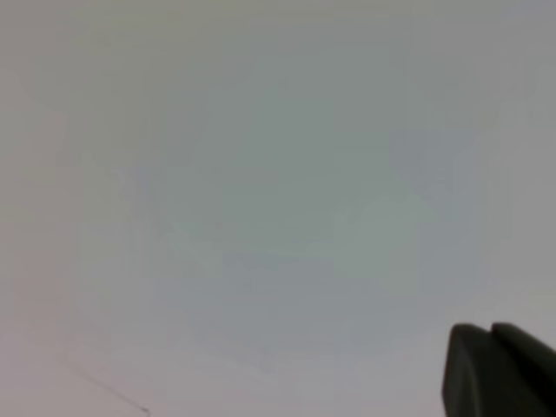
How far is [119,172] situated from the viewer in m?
0.425

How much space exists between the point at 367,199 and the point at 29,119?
0.272m

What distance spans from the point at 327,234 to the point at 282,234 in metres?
0.036

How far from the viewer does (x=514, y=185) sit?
1.331ft

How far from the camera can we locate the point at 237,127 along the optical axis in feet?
1.341

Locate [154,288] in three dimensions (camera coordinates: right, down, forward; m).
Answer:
(-0.097, 0.055, 0.447)

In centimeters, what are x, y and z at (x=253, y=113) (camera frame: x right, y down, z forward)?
(-1.2, -8.5, 40.5)

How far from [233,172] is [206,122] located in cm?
4.4

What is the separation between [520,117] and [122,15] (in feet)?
0.998

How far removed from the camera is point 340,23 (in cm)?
38.6

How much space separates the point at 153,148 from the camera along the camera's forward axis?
418 mm

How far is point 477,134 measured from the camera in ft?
1.306

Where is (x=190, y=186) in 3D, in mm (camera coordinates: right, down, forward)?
(-62, -30, 423)

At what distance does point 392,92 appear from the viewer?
39.3cm

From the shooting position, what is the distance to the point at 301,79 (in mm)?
397

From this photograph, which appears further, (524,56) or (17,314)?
(17,314)

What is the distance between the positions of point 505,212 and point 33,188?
0.375 m

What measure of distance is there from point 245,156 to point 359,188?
0.304 ft

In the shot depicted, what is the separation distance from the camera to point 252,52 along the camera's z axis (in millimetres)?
394
